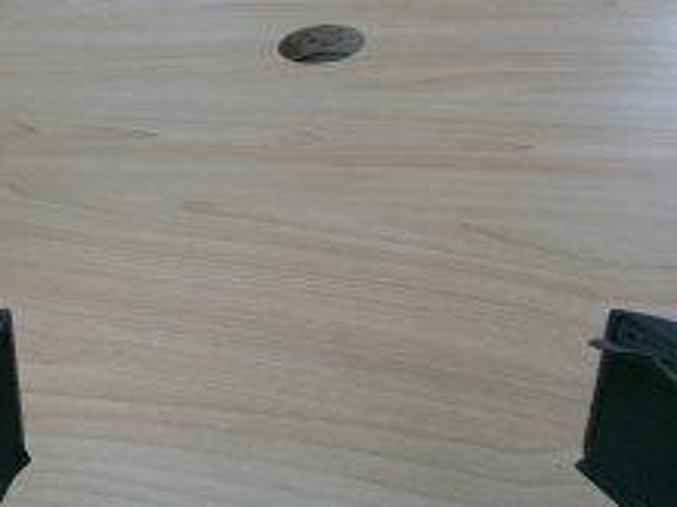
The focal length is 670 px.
| nearer the camera, the surface at [106, 394] or the surface at [650, 199] | The surface at [106, 394] |
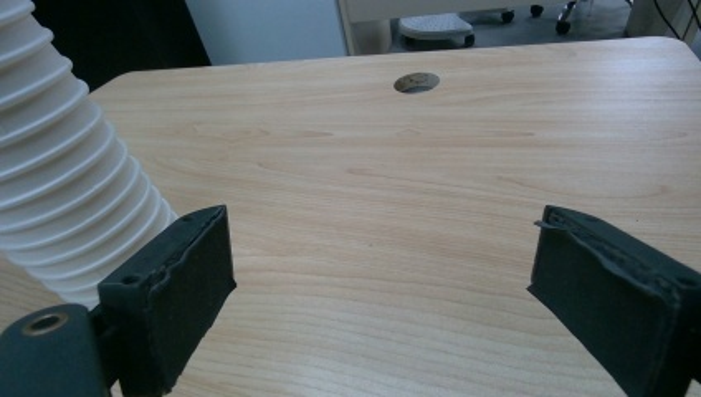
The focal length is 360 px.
| nearer the camera, the surface at [171, 133] or the surface at [250, 146] | The surface at [250, 146] |
